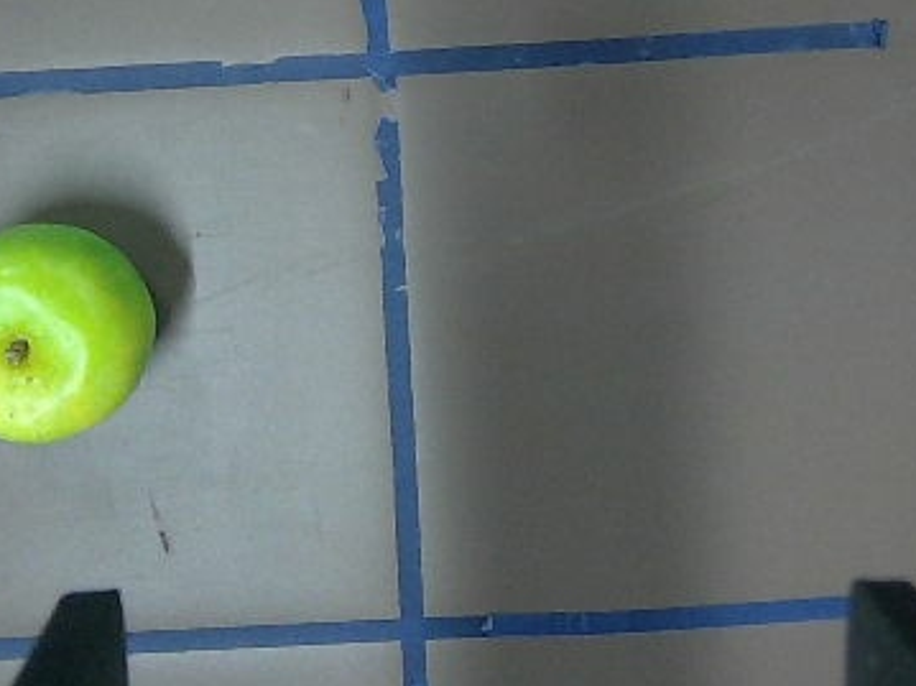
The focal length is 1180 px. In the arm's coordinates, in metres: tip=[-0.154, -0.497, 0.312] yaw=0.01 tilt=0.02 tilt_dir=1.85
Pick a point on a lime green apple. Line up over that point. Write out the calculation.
Lime green apple: at (42, 330)
Spot straight below the gripper: (429, 256)
Gap right in the image ≈ -0.140 m
Gap up in the image ≈ -0.015 m
Image right, in the arm's axes = (cos(yaw), sin(yaw)) = (cos(0.01), sin(0.01)) = (1.000, 0.010)
Image up, in the arm's axes = (-sin(yaw), cos(yaw)) = (-0.010, 1.000)
Move = gap right × image right + gap up × image up = -0.140 × (1.000, 0.010) + (-0.015) × (-0.010, 1.000) = (-0.140, -0.016) m
New position = tip + move = (-0.154, -0.497) + (-0.140, -0.016) = (-0.294, -0.513) m
Length of the move = √((-0.140)² + (-0.016)²) = 0.141 m
Lined up before moving (within 0.02 m)? 0.141 ≥ 0.02, so no
